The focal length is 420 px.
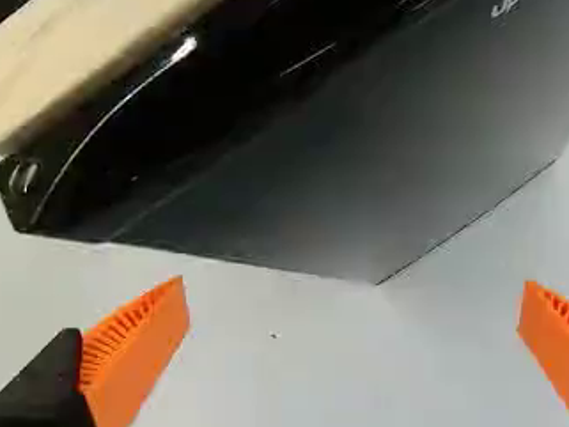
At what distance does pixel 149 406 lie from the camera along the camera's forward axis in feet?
3.222

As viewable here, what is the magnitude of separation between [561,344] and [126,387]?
0.145 metres

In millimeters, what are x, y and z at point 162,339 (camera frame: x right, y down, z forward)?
(-44, 47, 168)

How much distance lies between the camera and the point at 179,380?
973 mm

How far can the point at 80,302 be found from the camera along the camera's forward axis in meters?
1.101

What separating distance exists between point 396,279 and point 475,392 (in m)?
0.261

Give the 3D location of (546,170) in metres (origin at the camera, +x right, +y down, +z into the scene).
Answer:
(0.539, -0.087, 0.798)

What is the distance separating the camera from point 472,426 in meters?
0.757

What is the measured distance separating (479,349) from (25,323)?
3.472ft

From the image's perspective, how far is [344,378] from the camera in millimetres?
853

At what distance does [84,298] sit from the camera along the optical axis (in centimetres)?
110.0

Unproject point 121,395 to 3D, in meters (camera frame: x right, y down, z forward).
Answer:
(-0.050, 0.057, 0.142)

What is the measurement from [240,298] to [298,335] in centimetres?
15.7

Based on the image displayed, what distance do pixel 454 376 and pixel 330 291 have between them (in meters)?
0.297

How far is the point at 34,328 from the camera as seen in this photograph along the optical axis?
1128 millimetres

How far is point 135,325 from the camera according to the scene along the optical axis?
0.158 meters

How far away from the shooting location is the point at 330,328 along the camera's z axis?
0.882 m
